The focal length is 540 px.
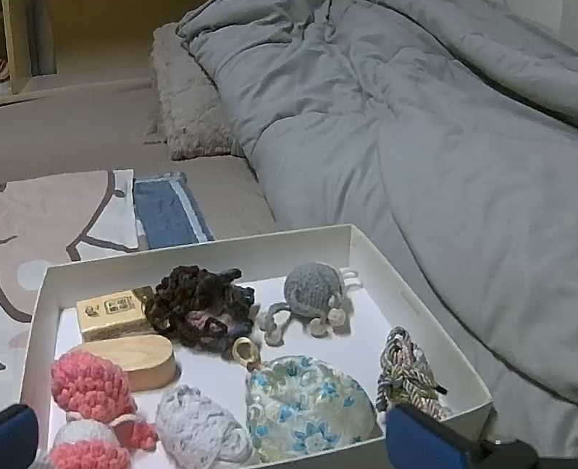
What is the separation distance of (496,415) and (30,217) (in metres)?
0.60

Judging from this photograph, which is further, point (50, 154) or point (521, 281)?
point (50, 154)

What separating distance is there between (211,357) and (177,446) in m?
0.12

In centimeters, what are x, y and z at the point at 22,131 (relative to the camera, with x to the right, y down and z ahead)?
(-54.5, -22.4, 101.1)

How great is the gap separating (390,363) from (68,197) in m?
0.51

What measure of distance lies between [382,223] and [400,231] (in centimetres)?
2.9

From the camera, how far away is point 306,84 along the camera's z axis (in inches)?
32.12

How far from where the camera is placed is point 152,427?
1.190 feet

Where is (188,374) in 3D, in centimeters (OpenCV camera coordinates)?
(-8.0, 11.3, 42.2)

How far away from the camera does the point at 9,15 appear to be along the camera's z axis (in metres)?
1.08

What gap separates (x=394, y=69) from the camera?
0.77m

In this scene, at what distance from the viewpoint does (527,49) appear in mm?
806

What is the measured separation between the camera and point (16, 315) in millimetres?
490

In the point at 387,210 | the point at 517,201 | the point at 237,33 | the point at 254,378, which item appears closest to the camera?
the point at 254,378

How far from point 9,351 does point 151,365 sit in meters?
0.16

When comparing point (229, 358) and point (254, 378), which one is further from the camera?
point (229, 358)

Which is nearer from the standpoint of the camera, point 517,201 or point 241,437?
point 241,437

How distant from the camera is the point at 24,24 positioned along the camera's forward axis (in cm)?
125.5

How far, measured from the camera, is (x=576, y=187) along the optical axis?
17.90 inches

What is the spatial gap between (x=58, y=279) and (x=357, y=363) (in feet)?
0.95

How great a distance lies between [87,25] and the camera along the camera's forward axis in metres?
1.37

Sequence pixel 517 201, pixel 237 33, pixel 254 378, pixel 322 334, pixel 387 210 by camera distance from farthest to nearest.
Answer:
pixel 237 33, pixel 387 210, pixel 322 334, pixel 517 201, pixel 254 378

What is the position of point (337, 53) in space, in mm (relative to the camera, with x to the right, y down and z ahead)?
(86, -303, 874)
